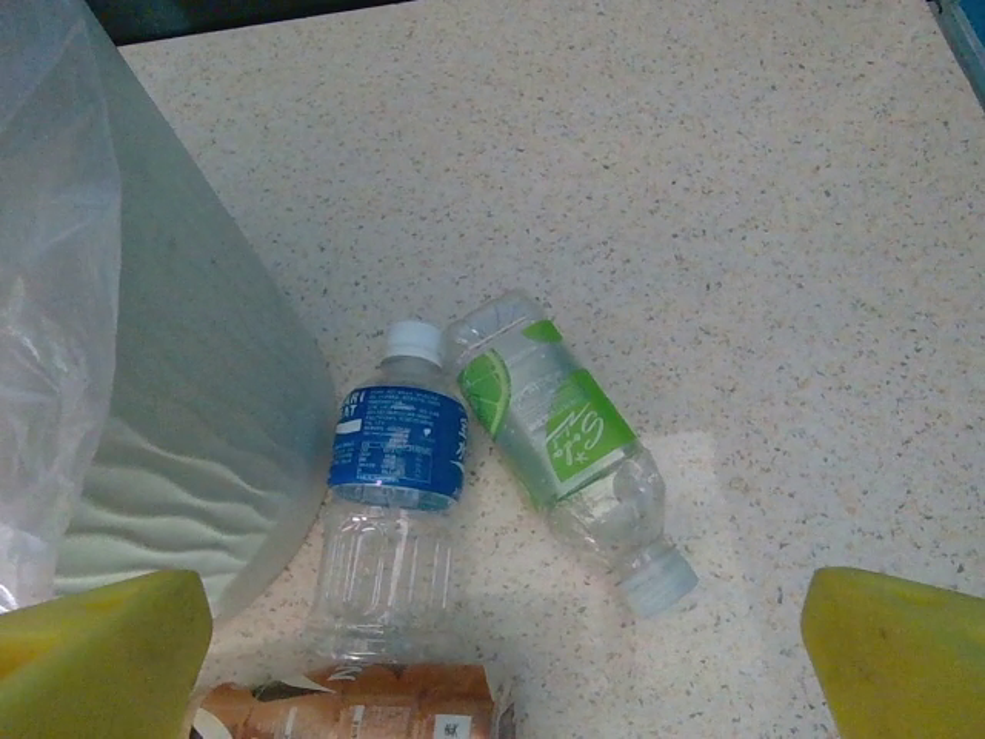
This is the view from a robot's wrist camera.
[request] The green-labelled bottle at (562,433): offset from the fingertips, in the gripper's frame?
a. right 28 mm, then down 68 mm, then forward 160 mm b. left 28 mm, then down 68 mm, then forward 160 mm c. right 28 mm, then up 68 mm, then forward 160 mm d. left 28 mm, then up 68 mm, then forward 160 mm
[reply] a.
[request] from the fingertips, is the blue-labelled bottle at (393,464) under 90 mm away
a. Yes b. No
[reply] b.
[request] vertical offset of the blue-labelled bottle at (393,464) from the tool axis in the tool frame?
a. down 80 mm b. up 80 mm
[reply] a.
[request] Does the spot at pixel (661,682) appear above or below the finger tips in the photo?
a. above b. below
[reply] b.
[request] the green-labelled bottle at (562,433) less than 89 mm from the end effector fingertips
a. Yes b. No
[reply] b.
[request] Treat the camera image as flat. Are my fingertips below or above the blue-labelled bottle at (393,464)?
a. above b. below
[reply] b.
